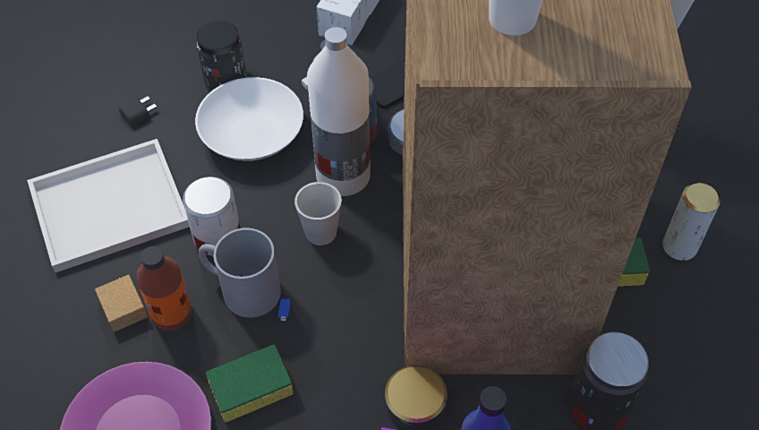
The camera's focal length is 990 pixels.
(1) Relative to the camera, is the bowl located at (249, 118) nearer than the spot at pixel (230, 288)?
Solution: No.
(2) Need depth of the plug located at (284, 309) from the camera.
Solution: The plug located at (284, 309) sits 1.45m from the camera.
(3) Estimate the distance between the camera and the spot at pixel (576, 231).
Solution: The camera is separated from the spot at pixel (576, 231) by 1.11m.
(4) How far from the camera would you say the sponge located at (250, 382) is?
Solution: In camera coordinates, the sponge located at (250, 382) has a depth of 1.35m.
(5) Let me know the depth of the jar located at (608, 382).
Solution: The range from the camera to the jar located at (608, 382) is 1.22m.
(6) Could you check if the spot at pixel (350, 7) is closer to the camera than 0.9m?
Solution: No.
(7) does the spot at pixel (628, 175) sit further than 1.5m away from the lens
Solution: No.
